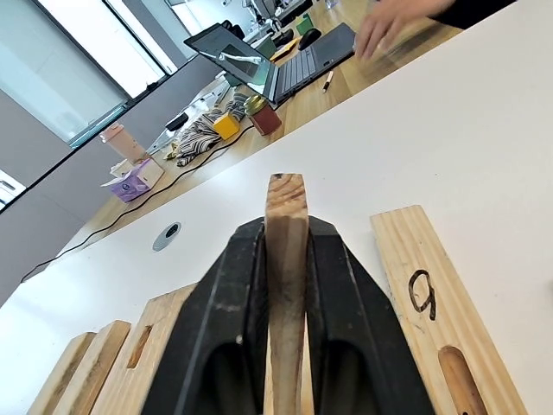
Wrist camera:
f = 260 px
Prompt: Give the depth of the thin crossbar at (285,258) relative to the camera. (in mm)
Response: 78 mm.

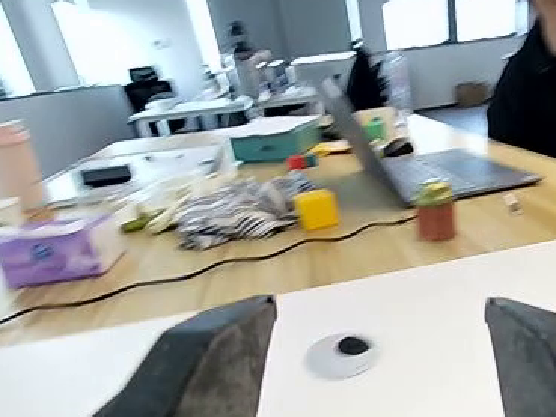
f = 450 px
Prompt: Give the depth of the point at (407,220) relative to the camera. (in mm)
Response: 634 mm.

